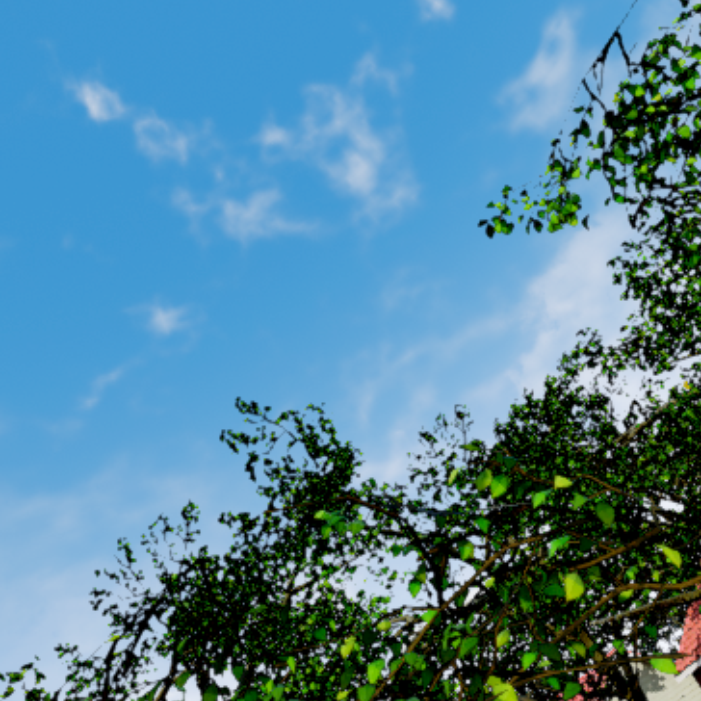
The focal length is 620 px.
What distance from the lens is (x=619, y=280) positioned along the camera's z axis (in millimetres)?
11411

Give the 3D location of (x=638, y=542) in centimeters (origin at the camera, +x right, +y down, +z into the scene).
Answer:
(126, 81, 272)

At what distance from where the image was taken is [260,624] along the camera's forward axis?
15.7 m

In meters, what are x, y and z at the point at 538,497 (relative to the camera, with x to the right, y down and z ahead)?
(0.90, 0.67, 2.97)

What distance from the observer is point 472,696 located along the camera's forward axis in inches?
114

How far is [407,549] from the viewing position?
3.76 metres

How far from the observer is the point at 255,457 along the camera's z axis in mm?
14399

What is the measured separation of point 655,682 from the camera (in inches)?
1411

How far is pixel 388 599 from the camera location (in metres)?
11.2

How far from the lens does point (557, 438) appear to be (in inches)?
722

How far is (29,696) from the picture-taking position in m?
12.5
